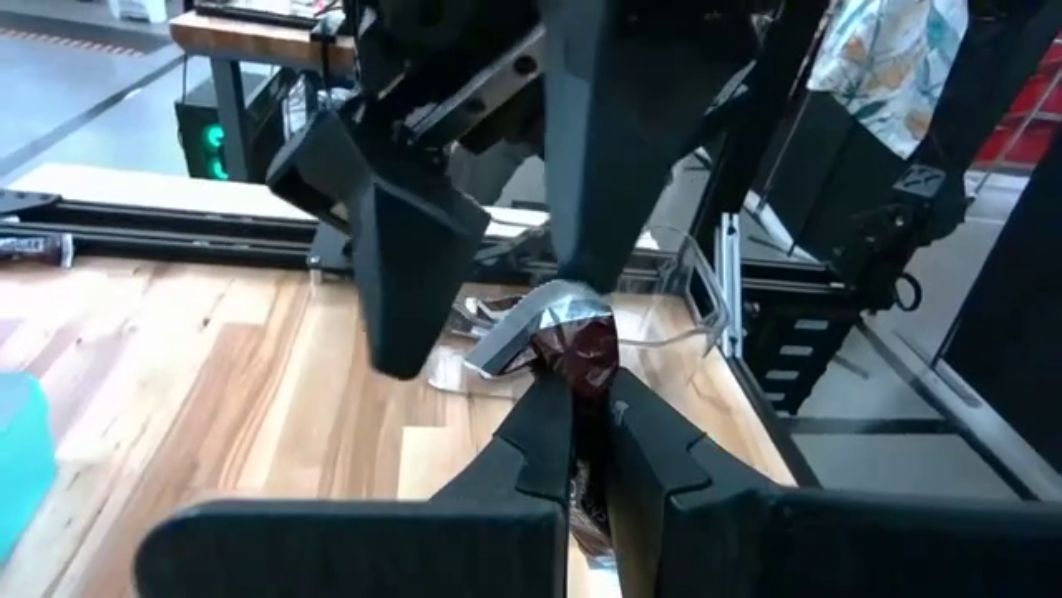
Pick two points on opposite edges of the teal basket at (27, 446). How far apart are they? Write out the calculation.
Physical size ≈ 8.8 cm
Opposite edges: (28, 376), (28, 525)
Size in pixels = 525 − 376 = 149 px
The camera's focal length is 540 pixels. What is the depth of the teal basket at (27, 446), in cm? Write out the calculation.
Distance from the camera = focal length × physical size ÷ size in pixels = 540 × 8.8 ÷ 149 = 31.9 cm
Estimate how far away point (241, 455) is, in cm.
37.3
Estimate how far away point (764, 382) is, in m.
0.731
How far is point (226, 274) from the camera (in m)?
0.530
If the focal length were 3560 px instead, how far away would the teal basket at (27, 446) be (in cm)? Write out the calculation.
Distance from the camera = focal length × physical size ÷ size in pixels = 3560 × 8.8 ÷ 149 = 210.3 cm
